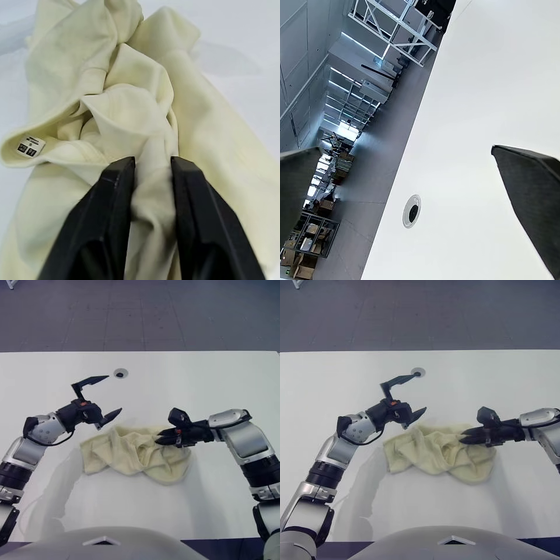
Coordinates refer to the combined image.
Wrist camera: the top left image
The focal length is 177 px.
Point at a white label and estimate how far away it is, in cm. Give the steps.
Pixel: (31, 146)
Endpoints: (25, 156), (35, 137)
Size in the image = √((35 − 25)² + (156 − 137)²) = 21 px
Real size ≈ 1.4 cm
Depth = focal length × real size / size in the image = 177 × 1.4 / 21 = 11.8 cm
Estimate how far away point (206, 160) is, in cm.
10.3
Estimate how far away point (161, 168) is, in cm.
8.7
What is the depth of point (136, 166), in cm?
9.6
